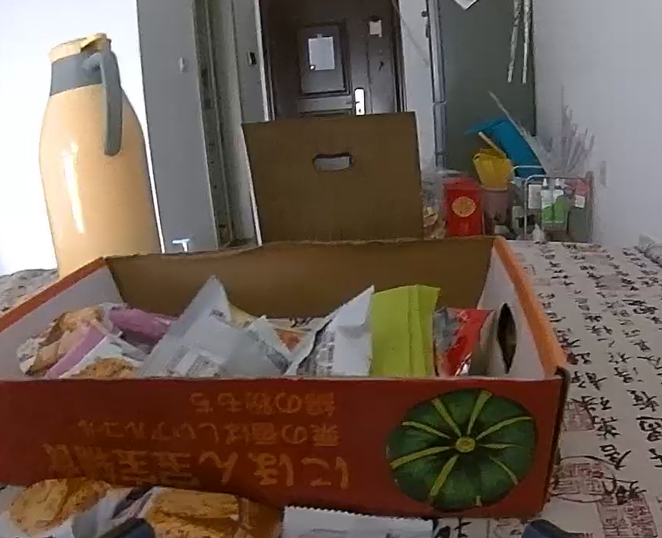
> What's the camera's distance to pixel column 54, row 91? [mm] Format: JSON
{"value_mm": 614}
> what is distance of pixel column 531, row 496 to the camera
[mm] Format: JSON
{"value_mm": 206}
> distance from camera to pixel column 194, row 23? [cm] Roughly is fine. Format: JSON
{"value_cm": 342}
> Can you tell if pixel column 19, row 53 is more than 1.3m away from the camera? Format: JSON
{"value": true}
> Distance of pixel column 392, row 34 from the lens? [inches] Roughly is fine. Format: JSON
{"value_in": 181}
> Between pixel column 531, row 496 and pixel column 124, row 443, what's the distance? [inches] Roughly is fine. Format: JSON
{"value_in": 7}
